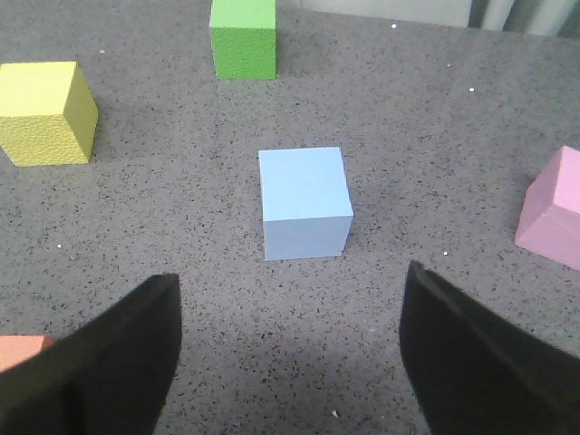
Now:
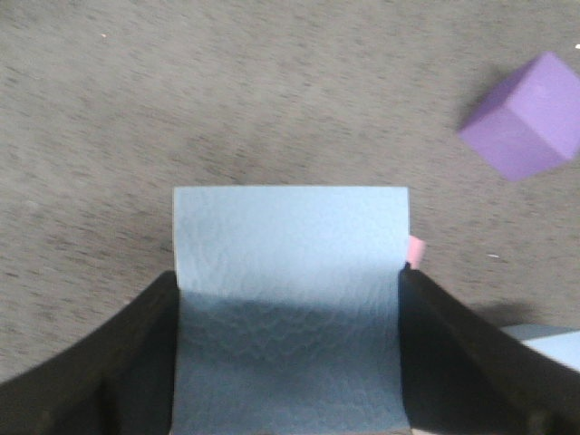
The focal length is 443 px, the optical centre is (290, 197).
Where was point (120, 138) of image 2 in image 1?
[372, 136]
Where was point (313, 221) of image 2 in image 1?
out of view
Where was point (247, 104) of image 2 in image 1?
[461, 117]
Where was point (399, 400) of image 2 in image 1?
out of view
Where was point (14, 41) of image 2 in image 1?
[300, 83]
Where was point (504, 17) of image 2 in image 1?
out of view
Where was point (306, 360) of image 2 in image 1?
out of view
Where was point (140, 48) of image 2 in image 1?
[380, 86]
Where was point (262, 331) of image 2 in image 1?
out of view
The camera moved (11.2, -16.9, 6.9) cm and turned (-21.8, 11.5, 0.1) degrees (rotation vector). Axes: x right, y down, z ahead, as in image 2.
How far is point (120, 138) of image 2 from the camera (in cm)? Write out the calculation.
Same point in image 1: (372, 136)
Lens distortion: small
Corrected for the turn = (372, 136) rotated by (21.8, -11.5, -0.1) degrees = (286, -53)
Disparity in y = -53 - 138 = -191 px
Pixels from centre = -53 - 197 = -250 px
Depth = (focal length × move down - pixels from centre × move ahead) / disparity = (443 × (-16.9) - (-250) × 6.9) / (-191) = (-7486.7 - (-1725)) / (-191) = -5761.7 / (-191) = 30.2 cm
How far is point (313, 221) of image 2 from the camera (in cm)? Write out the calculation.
Same point in image 1: out of view, so can't triangulate
Depth by eye ≈ 11.1 cm
